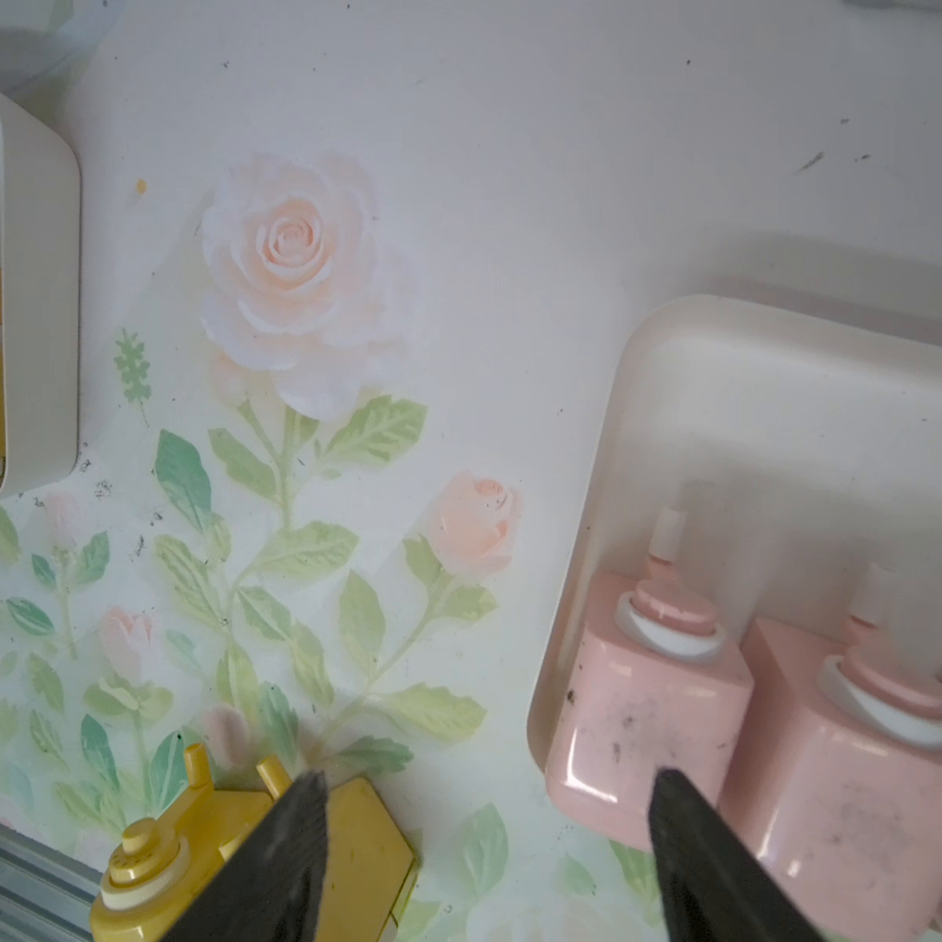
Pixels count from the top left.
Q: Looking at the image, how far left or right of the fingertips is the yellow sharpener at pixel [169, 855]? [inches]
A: 5.9 in left
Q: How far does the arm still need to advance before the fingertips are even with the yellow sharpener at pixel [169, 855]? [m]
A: 0.086 m
